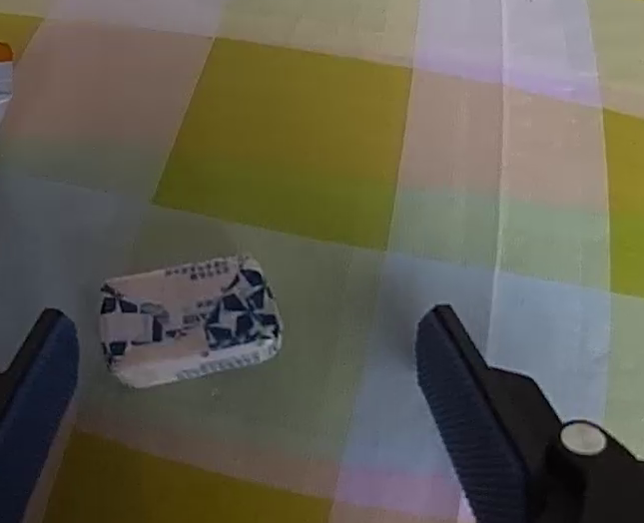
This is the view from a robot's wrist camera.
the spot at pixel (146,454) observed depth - 4.7 inches.
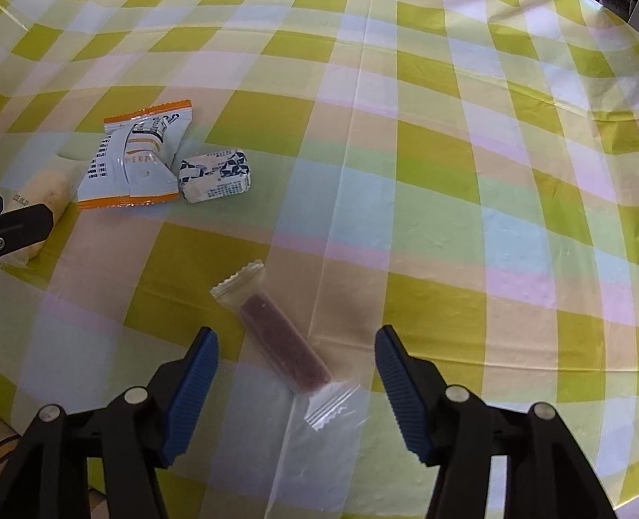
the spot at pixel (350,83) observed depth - 8.2 inches.
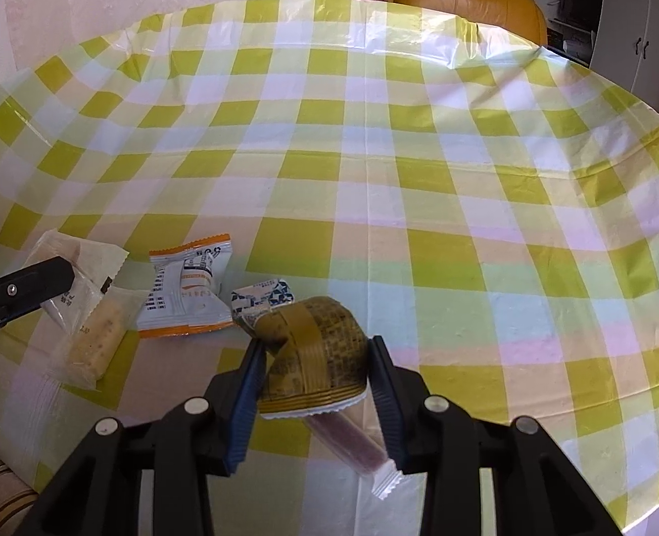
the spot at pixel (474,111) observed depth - 13.5 inches.
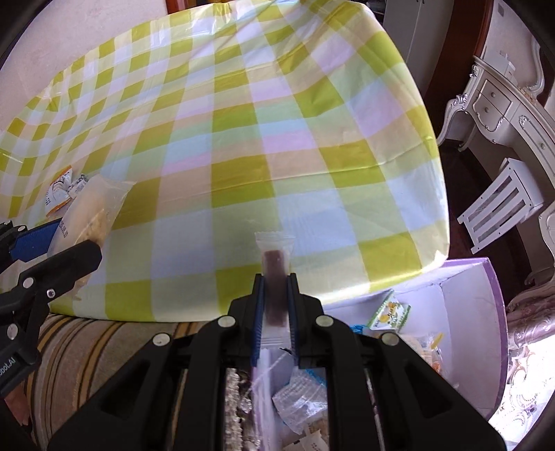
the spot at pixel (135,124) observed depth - 10.2 inches.
